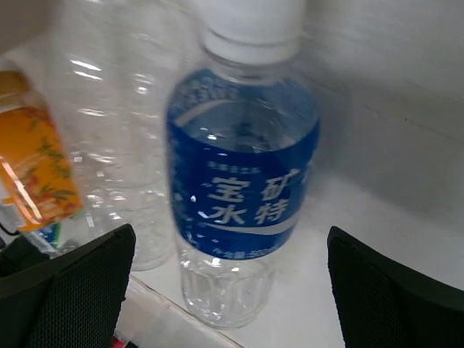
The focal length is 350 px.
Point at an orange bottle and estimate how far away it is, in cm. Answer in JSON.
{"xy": [19, 154], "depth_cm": 25.2}
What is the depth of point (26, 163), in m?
0.254
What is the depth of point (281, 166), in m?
0.121
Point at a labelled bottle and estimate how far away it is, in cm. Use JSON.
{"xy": [243, 118], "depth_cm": 11.8}
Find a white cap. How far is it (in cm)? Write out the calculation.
Location: (254, 20)
Opposite edges: (204, 21), (302, 21)
Apparent span = 302 − 204 = 98 px
Physical span ≈ 2.9 cm
Depth = focal length × physical span / apparent span = 350 × 2.9 / 98 = 10.4 cm
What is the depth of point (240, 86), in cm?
11.7
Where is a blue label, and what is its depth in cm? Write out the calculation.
Location: (236, 201)
Opposite edges: (168, 159), (307, 175)
Apparent span = √((307 − 168)² + (175 − 159)²) = 140 px
Physical span ≈ 5.4 cm
Depth = focal length × physical span / apparent span = 350 × 5.4 / 140 = 13.5 cm
